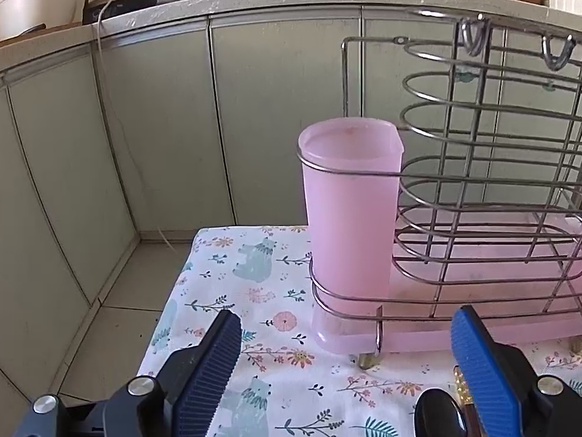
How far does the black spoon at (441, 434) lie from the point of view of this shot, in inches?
7.7 inches
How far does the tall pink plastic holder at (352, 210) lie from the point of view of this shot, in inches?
7.9 inches
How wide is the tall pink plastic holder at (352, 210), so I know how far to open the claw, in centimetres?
5.1 centimetres
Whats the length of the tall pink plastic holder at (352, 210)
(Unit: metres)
0.132 metres
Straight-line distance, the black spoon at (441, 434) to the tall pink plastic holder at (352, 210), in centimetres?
15.3 centimetres
